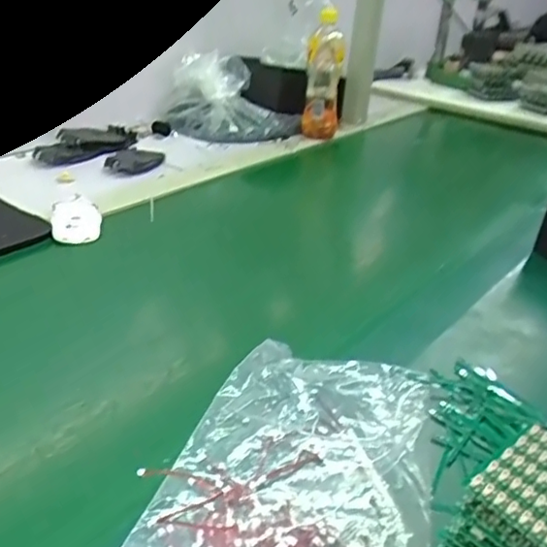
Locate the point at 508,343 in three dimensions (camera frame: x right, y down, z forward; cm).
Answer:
(22.9, 6.9, 58.3)

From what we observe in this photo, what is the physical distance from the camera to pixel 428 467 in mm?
424

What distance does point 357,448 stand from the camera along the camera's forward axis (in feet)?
1.425

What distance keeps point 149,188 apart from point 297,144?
0.316m

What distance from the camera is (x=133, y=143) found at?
1.064 m

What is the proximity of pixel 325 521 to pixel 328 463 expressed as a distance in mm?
49

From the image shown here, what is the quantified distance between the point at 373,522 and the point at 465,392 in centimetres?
16.3

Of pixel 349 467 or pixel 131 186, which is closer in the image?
pixel 349 467

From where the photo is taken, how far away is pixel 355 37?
3.885ft

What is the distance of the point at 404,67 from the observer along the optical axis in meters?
1.803

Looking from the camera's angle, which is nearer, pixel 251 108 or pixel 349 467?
pixel 349 467

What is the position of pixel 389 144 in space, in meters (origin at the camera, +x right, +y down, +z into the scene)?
(0.323, -0.358, 1.673)

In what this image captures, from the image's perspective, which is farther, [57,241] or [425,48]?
[425,48]

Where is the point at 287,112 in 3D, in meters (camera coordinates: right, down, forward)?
(0.027, -0.311, 1.158)

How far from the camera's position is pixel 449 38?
1611mm

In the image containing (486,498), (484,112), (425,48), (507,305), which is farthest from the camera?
(425,48)

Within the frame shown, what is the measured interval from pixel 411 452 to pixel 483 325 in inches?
8.34

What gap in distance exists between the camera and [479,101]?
138.7cm

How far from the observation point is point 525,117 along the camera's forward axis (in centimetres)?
131.2

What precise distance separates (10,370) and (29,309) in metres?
0.095

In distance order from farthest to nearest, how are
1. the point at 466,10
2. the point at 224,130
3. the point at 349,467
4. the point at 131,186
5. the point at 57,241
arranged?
the point at 466,10 → the point at 224,130 → the point at 131,186 → the point at 57,241 → the point at 349,467

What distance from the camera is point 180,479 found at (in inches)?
15.24

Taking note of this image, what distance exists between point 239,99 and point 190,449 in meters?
0.839
